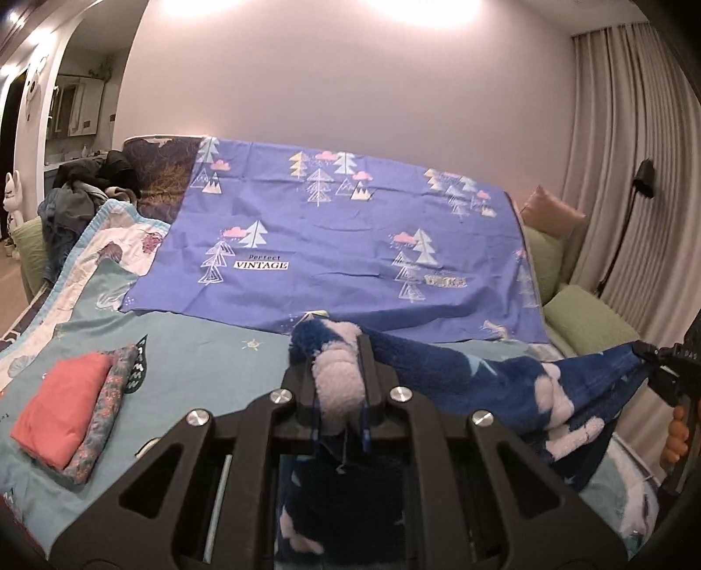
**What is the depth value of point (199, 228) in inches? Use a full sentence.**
From where the picture was taken, point (199, 228) is about 33.4 in away.

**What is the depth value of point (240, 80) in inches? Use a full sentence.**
From where the picture was taken, point (240, 80) is about 37.0 in away.

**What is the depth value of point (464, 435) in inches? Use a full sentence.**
From where the picture was taken, point (464, 435) is about 2.5 in away.

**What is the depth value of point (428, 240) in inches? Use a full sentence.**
From where the picture was taken, point (428, 240) is about 37.4 in away.

